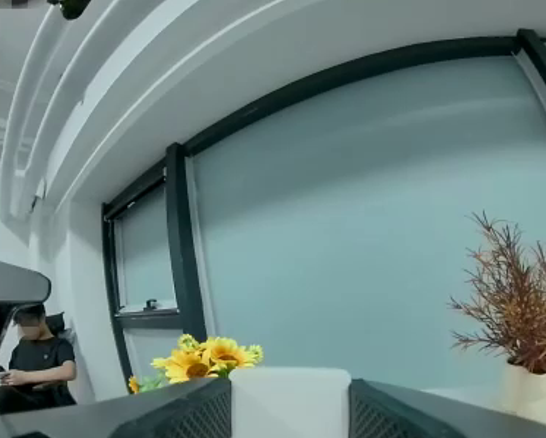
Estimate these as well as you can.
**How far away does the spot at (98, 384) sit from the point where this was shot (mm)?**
1072 millimetres.

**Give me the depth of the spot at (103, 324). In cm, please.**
128.1 centimetres.

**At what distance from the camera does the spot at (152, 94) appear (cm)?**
86.9 centimetres.

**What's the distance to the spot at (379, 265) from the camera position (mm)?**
664 millimetres.

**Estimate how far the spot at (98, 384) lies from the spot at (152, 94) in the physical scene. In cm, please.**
180.9 centimetres.

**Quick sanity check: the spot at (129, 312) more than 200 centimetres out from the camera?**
Nope.

